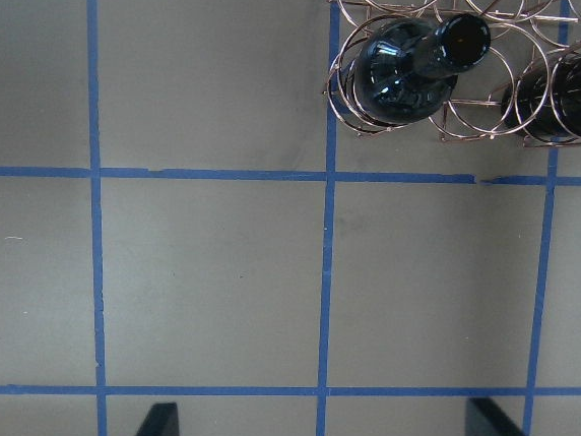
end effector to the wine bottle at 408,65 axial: 143 millimeters
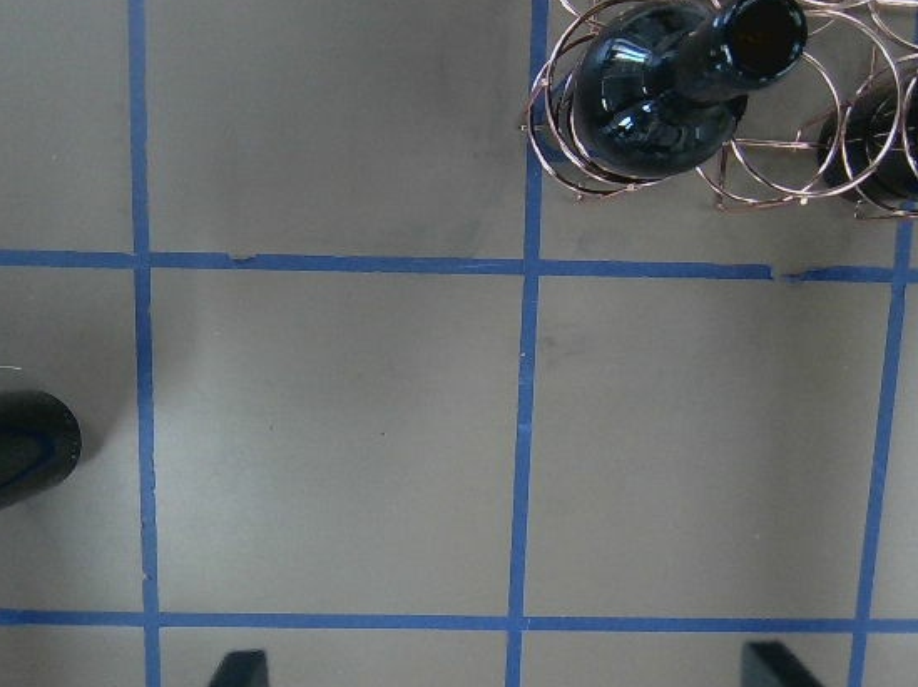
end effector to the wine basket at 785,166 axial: 338 millimeters
